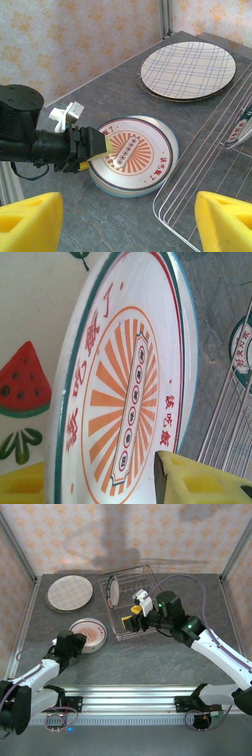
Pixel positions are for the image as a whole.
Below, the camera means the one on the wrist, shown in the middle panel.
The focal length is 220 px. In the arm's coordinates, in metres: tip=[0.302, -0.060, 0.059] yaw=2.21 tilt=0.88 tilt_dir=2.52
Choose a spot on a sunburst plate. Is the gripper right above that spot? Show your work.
Sunburst plate: at (127, 388)
Going straight down, the gripper lands at: (63, 436)
Gap right in the picture ≈ 0.034 m
Gap up in the picture ≈ 0.024 m
Picture right, in the arm's axes = (cos(yaw), sin(yaw)) = (cos(2.21), sin(2.21)) = (-0.597, 0.803)
Picture up, in the arm's axes = (-sin(yaw), cos(yaw)) = (-0.803, -0.597)
Move = gap right · picture right + gap up · picture up = 0.034 · (-0.597, 0.803) + 0.024 · (-0.803, -0.597) = (-0.040, 0.013) m
New position = tip + move = (0.302, -0.060) + (-0.040, 0.013) = (0.262, -0.047) m
Distance to move = √((-0.040)² + 0.013²) = 0.042 m
Lined up (within 0.02 m)? 0.042 ≥ 0.02, so no
